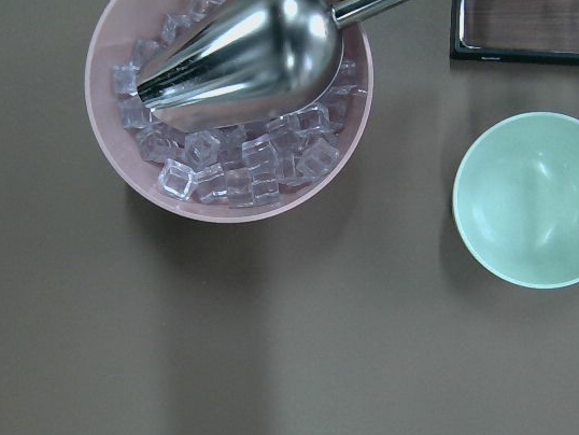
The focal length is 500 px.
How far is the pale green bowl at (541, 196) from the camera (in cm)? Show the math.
True span ≈ 13.5 cm
Opposite edges: (542, 112), (542, 288)
Span in pixels = 288 - 112 = 176 px
Distance = focal length * true span / span in pixels = 500 * 13.5 / 176 = 38.4 cm
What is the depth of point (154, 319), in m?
0.431
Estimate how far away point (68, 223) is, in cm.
43.5
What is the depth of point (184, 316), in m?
0.431
